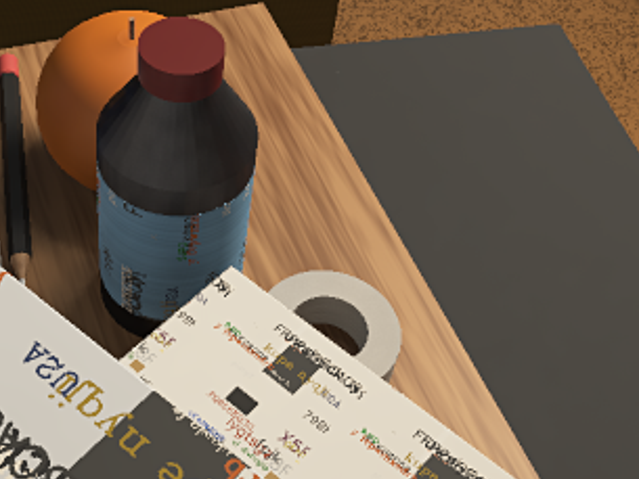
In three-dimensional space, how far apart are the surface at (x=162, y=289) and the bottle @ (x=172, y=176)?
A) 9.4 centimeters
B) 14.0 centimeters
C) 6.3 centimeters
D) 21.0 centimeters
C)
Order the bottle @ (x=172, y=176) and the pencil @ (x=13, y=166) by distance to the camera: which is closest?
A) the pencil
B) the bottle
B)
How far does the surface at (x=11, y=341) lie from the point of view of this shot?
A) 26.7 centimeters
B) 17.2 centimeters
A)
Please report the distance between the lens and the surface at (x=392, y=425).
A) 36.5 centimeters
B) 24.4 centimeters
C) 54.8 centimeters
A)
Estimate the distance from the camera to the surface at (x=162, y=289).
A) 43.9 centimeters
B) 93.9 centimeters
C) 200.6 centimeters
A)
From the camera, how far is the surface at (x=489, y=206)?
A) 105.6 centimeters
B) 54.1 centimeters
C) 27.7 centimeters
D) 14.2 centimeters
B)
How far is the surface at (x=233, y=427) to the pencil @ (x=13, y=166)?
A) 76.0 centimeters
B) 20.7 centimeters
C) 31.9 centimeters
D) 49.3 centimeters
B)
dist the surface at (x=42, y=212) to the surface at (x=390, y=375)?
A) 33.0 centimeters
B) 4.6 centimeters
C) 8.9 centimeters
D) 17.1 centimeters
D)
